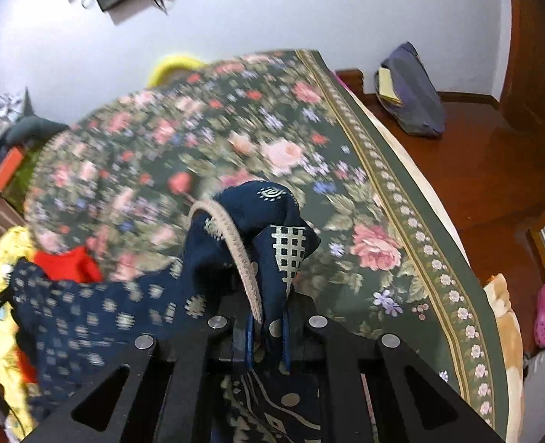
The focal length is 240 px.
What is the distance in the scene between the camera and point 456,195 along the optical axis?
73.8 cm

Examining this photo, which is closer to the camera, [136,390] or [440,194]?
[136,390]

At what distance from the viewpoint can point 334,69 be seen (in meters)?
0.979

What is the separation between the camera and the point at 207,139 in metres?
0.277

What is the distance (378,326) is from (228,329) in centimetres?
13.0

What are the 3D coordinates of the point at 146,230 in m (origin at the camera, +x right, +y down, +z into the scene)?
(-0.148, 0.011, 0.249)

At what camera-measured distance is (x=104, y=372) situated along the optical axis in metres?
0.047

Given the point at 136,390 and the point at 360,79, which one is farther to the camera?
the point at 360,79

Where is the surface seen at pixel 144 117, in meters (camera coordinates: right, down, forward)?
(-0.246, -0.201, 0.375)

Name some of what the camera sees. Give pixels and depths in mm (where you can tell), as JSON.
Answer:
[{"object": "wooden floor", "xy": [491, 180]}, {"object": "bedspread", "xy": [346, 180], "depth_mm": 260}, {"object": "dark bag", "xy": [414, 93], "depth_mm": 822}, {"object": "pink shoe", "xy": [544, 314]}]

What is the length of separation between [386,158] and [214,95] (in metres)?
0.264

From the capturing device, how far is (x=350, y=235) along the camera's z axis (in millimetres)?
221

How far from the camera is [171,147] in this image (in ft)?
0.932

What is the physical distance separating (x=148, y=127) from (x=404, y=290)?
0.448 m

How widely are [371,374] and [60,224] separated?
524mm

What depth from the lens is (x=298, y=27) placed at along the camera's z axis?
793mm

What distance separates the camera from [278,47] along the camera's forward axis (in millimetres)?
880

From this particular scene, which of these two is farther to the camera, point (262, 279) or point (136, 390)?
point (262, 279)
